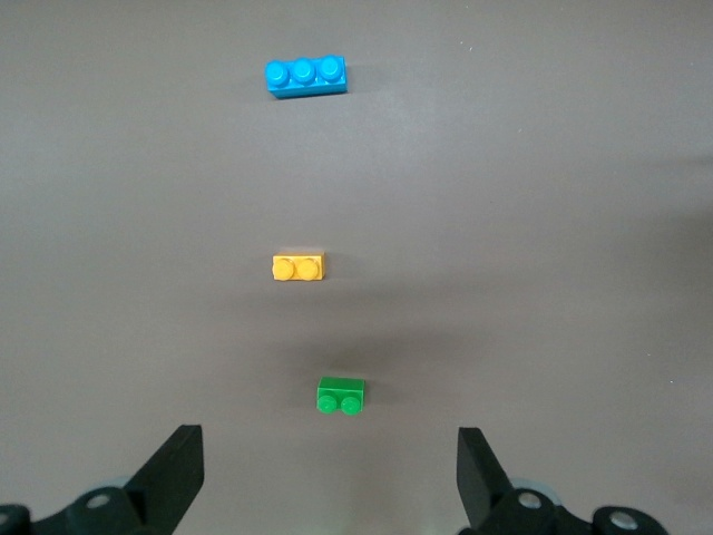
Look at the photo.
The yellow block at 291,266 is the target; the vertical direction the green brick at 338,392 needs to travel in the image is up.
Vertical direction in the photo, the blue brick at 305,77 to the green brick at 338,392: down.
